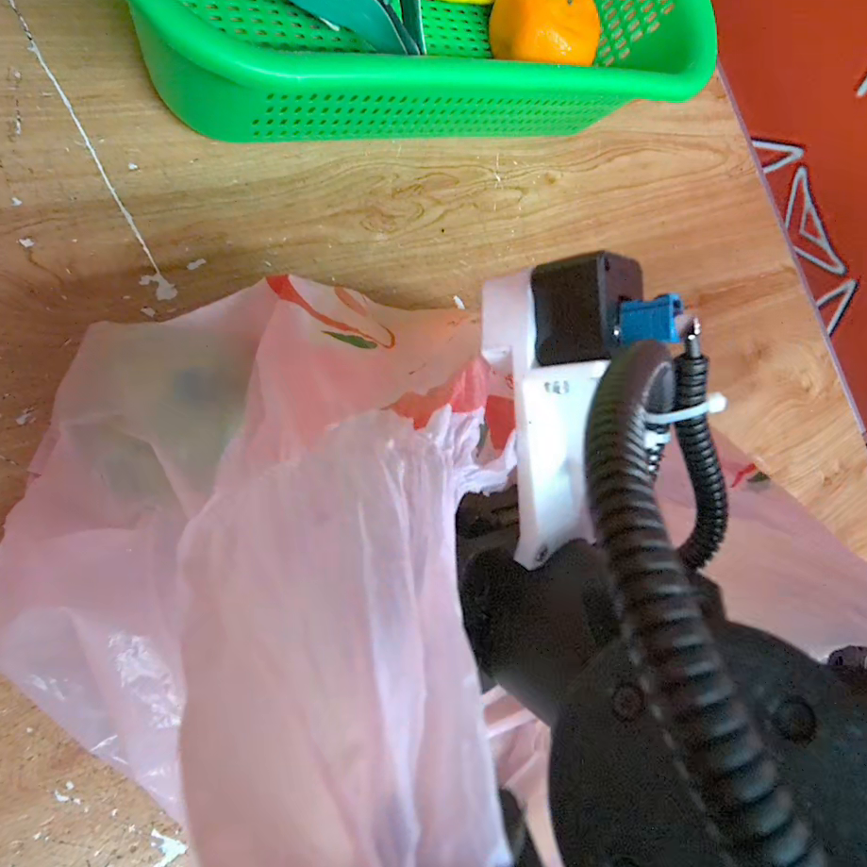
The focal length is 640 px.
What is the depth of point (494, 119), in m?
0.40
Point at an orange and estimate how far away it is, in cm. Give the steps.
Position in the image: (546, 18)
Endpoints: (491, 10), (599, 19)
Size in pixels = sqrt((599 - 491)^2 + (19 - 10)^2) = 108 px
Real size: about 7.2 cm
Distance = focal length * real size / size in pixels = 640 * 7.2 / 108 = 42.7 cm
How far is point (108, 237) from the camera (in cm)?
30.2
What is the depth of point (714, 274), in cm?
53.0
